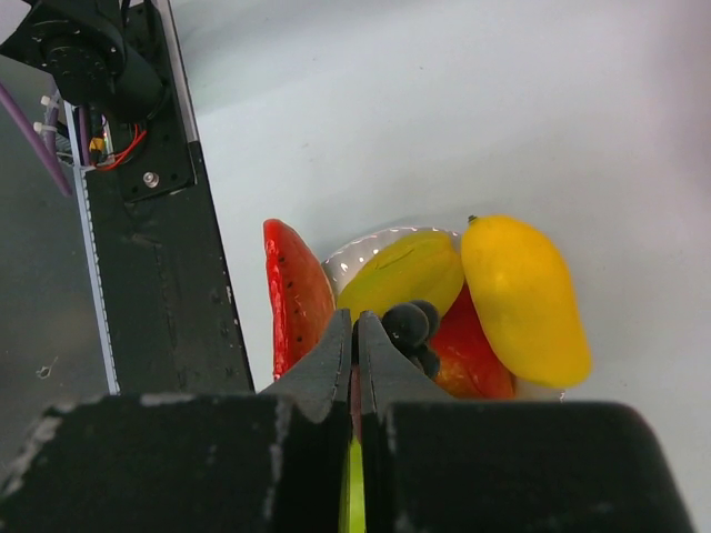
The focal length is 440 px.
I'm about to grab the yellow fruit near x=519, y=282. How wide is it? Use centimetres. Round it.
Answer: about 6 centimetres
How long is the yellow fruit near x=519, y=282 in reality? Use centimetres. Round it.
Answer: about 11 centimetres
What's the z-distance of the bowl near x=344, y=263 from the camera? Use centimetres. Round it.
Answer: about 33 centimetres
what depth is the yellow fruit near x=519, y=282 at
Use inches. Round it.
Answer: about 10 inches
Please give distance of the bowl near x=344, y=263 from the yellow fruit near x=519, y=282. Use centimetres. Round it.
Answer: about 13 centimetres
